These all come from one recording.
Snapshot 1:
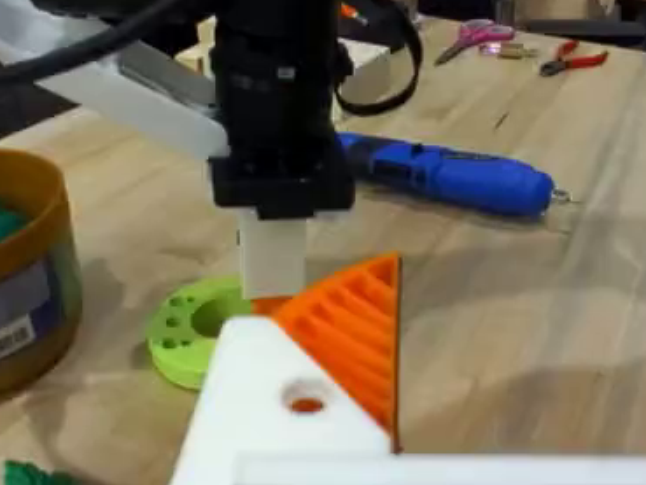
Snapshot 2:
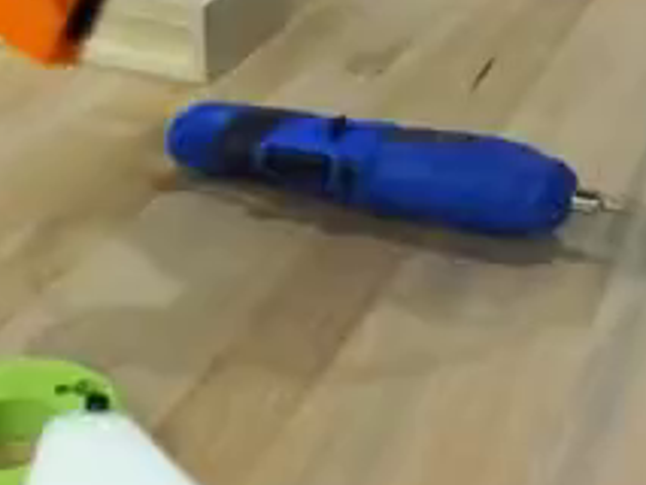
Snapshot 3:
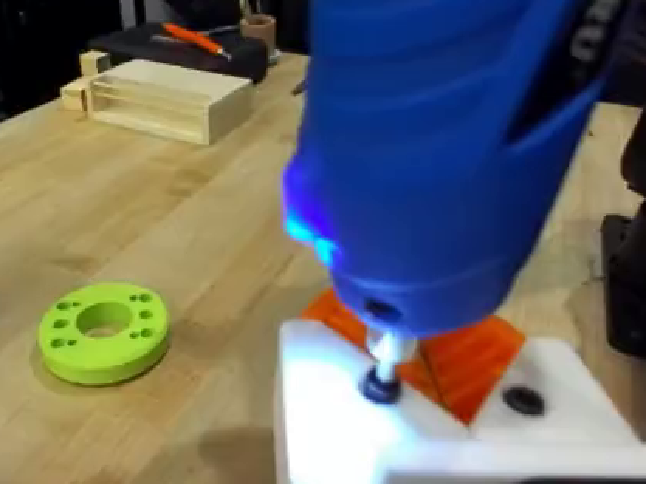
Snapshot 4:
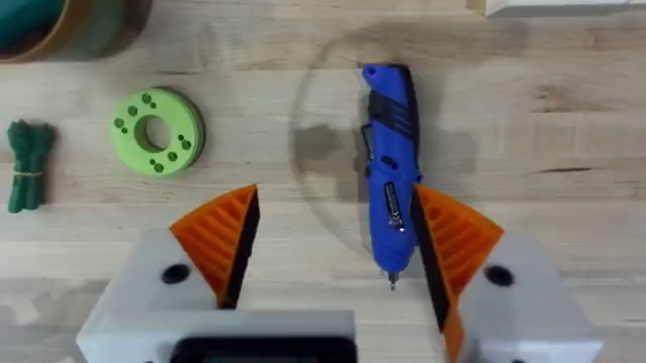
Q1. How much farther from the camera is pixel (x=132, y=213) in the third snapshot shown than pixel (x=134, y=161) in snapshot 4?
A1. 15.1 cm

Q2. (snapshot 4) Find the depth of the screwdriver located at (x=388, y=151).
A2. 34.0 cm

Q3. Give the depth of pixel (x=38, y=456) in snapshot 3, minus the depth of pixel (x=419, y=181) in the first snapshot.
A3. -22.4 cm

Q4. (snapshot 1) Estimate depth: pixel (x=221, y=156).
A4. 29.7 cm

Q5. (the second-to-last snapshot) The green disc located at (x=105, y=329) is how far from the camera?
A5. 38.6 cm

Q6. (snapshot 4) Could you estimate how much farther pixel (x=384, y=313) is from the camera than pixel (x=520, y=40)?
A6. 7.0 cm

